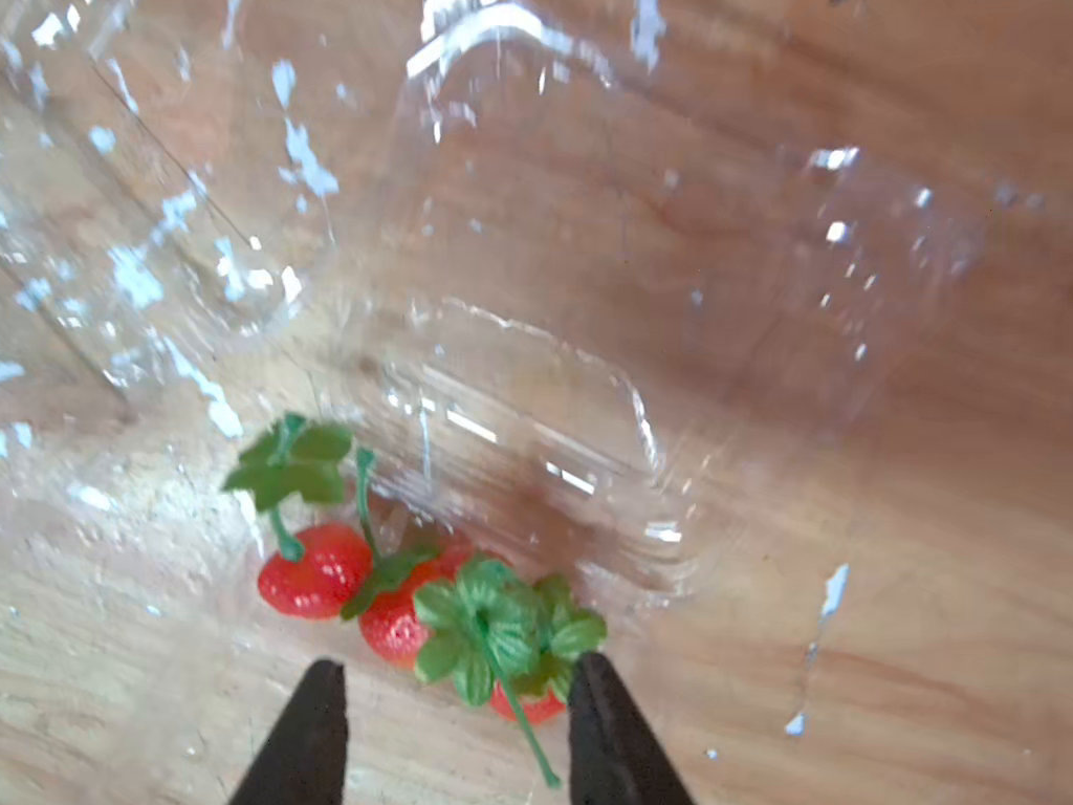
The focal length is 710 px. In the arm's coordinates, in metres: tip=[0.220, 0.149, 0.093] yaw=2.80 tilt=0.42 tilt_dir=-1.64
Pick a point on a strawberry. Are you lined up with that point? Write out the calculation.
Strawberry: pixel (310, 583)
Where the gripper would land: (507, 492)
Error right in the picture ~ -0.041 m
Error up in the picture ~ -0.013 m
Picture right, in the arm's axes = (cos(yaw), sin(yaw)) = (cos(2.80), sin(2.80)) = (-0.942, 0.335)
Picture up, in the arm's axes = (-sin(yaw), cos(yaw)) = (-0.335, -0.942)
Move = error right * picture right + error up * picture up = -0.041 * (-0.942, 0.335) + (-0.013) * (-0.335, -0.942) = (0.043, -0.001) m
Goal = tip + move = (0.220, 0.149) + (0.043, -0.001) = (0.263, 0.148) m
Length of the move = sqrt(0.043**2 + (-0.001)**2) = 0.043 m
Lined up (within 0.02 m)? 0.043 >= 0.02, so no
